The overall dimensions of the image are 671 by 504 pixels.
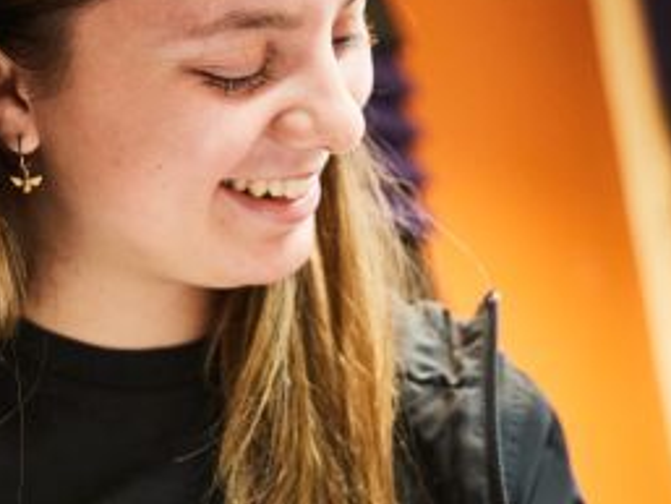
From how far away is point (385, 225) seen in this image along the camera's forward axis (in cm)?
143

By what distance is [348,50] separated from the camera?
126 centimetres

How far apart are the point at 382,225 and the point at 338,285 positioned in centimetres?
8

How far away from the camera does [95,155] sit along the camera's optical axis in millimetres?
1247

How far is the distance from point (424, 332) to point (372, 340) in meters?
0.07

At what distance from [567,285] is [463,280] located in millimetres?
563

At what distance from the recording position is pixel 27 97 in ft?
4.23

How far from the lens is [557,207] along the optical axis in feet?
13.0

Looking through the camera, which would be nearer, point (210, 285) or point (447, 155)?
point (210, 285)

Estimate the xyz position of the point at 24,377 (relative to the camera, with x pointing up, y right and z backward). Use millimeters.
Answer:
(-93, -231, -1326)

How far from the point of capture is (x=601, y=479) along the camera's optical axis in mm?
3735

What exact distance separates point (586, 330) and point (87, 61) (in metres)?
2.76

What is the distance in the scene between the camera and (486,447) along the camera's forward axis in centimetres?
129

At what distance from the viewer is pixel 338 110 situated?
1.20 meters

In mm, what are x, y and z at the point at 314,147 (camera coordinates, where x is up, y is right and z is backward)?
(71, -14, -1216)

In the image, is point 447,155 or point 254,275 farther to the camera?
point 447,155

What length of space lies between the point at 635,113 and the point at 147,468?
3.14m

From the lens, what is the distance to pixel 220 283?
126cm

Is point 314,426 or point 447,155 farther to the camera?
point 447,155

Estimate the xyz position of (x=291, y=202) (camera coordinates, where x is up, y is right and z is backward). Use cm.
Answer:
(3, -3, -125)

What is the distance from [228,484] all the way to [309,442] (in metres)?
0.07
